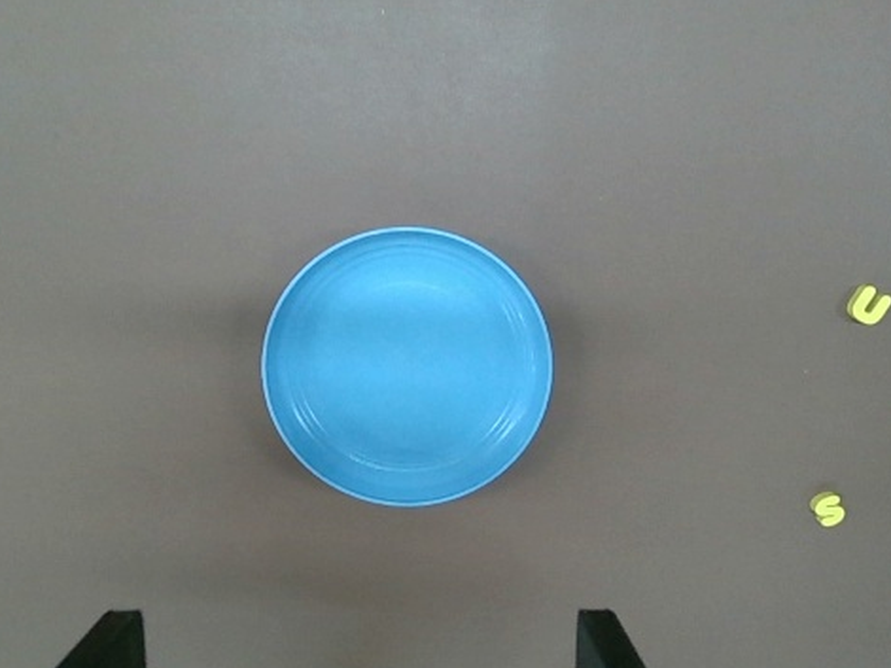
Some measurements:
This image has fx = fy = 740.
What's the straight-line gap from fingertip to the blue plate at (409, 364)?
14.0 inches
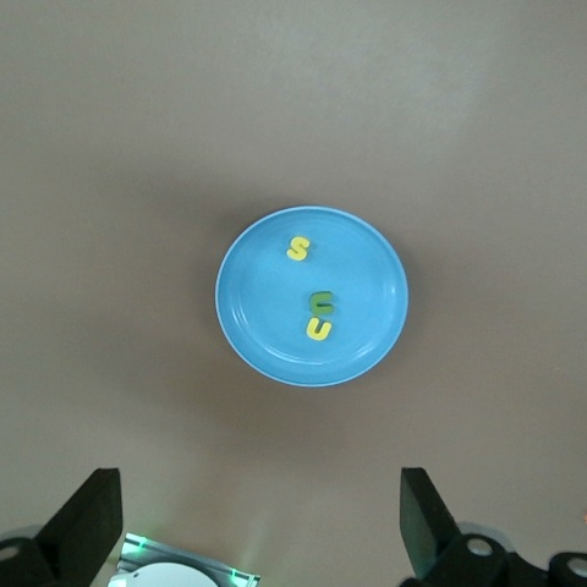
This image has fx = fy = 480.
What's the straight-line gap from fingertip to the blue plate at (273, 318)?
13.9 inches
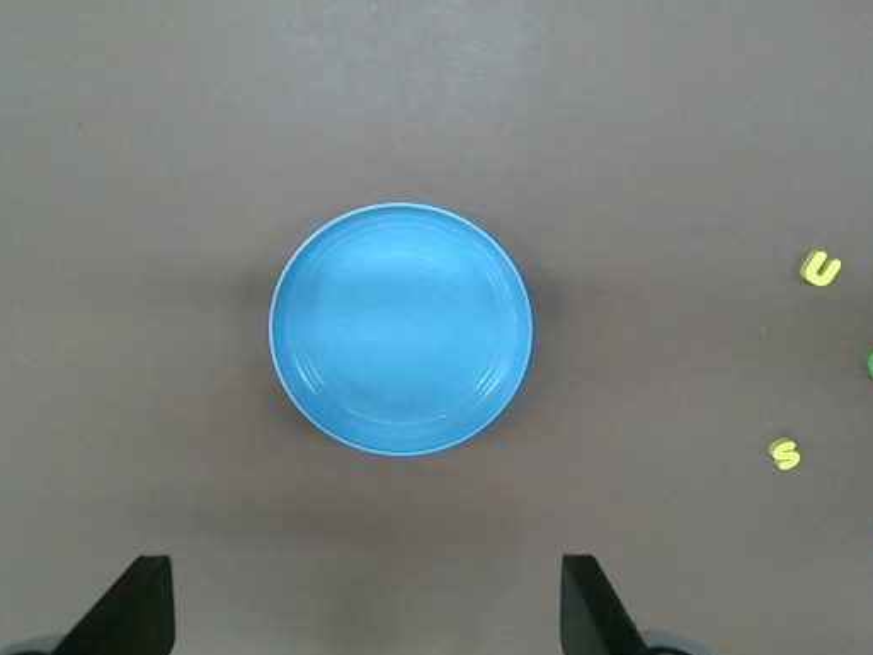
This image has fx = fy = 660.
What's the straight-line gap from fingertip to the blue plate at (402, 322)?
13.9 inches
